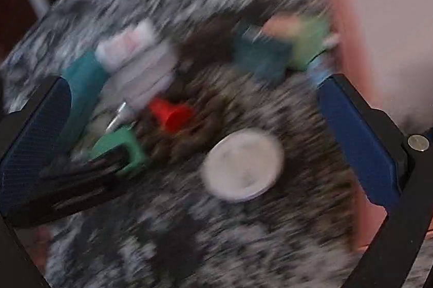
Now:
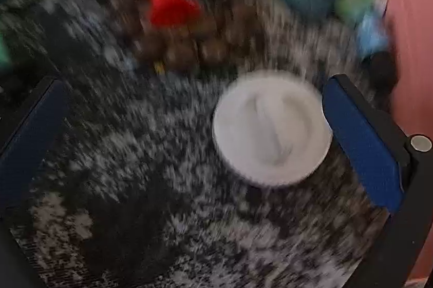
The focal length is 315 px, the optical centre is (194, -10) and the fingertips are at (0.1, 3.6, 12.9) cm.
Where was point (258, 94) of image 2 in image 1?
[227, 149]
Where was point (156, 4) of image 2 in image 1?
[165, 119]
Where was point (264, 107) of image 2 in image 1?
[233, 155]
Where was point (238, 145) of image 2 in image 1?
[224, 181]
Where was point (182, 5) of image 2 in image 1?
[181, 112]
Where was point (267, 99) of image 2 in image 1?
[233, 150]
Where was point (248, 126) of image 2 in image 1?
[227, 169]
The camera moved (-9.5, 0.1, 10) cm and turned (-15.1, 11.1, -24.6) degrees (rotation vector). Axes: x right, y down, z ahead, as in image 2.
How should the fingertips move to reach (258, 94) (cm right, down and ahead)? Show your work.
Match in image 1: (227, 149)
Lens distortion: noticeable, but triangulation still works here
Corrected for the turn = (227, 149) rotated by (15.1, -11.1, 24.6) degrees = (120, 46)
Parallax in x = 120 - 258 = -138 px
Pixels from centre = 120 - 194 = -74 px
Depth = (focal length · move right - pixels from centre · move ahead) / parallax = (315 · (-9.5) - (-74) · 10) / (-138) = (-2992.5 - (-740)) / (-138) = -2252.5 / (-138) = 16.3 cm
Right of the camera ≈ 3.5 cm
Down from the camera ≈ 5.7 cm
From the fingertips = (right, down, depth) - fingertips = (3.5, 5.7, 16.3) - (0.1, 3.6, 12.9) = (3.4, 2.1, 3.4) cm
Between the fingers? no
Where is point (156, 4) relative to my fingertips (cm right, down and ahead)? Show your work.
Match in image 1: (165, 119)
Lens distortion: too large to triangulate
Depth ≈ 20.1 cm
Right of the camera = (x - centre x) · depth / focal length = (156 - 194) · 20.1 / 315 = -2.4 cm
Down from the camera = (y - centre y) · depth / focal length = (4 - (-10)) · 20.1 / 315 = 0.9 cm
From the fingertips = (right, down, depth) - fingertips = (-2.4, 0.9, 20.1) - (0.1, 3.6, 12.9) = (-2.5, -2.7, 7.2) cm
Between the fingers? no
